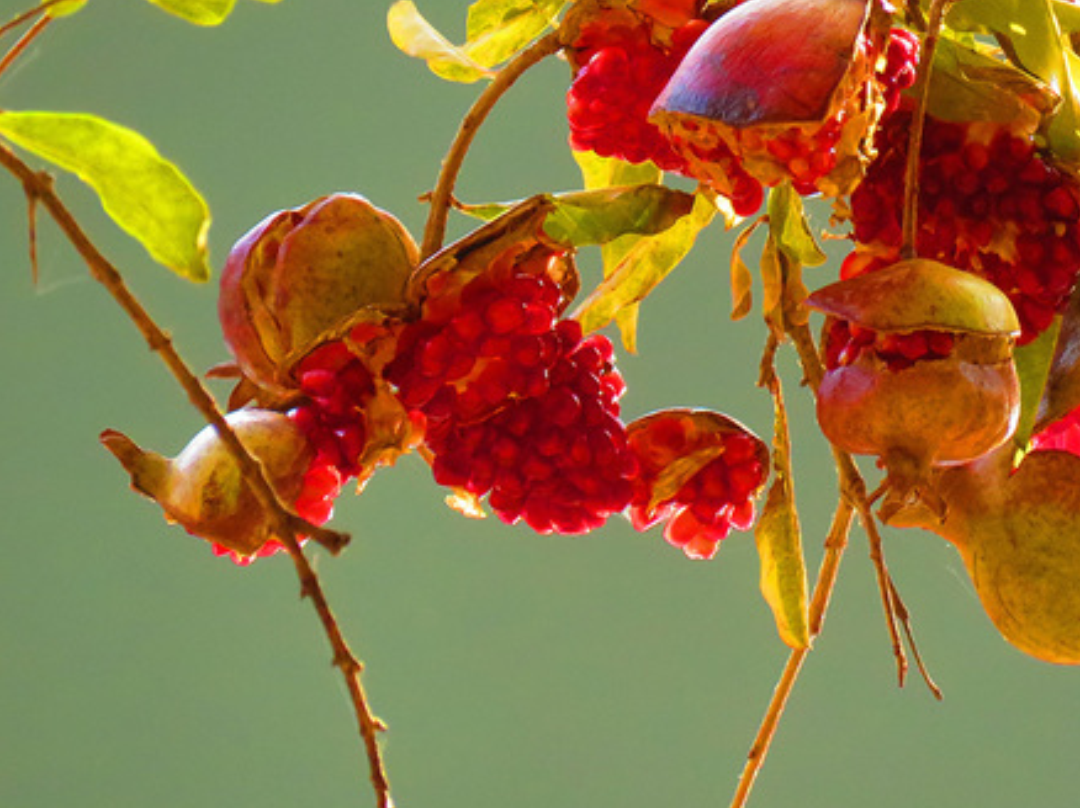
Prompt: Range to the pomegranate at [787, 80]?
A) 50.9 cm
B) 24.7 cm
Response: A)

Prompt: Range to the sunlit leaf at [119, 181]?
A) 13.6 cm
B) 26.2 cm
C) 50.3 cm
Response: C)

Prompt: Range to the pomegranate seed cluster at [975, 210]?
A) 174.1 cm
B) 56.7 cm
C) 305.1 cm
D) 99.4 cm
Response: B)

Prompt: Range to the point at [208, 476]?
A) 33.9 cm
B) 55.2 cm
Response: B)

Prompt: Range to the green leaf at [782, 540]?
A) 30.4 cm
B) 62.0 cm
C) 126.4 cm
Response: B)

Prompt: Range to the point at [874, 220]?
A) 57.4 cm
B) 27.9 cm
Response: A)

